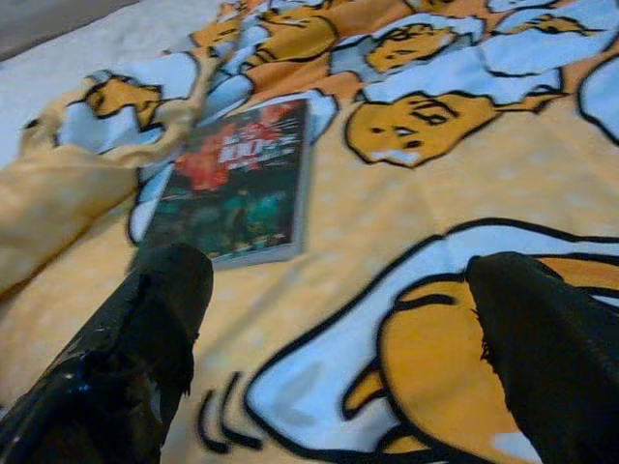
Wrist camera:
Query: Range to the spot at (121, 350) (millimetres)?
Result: 61 mm.
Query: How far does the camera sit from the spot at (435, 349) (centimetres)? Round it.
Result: 19 cm.
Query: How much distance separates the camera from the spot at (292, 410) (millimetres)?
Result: 193 mm.
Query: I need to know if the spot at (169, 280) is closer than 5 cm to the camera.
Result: No.
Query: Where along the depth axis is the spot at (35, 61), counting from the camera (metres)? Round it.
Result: 1.04 m.
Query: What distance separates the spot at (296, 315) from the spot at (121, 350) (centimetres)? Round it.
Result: 17 cm.
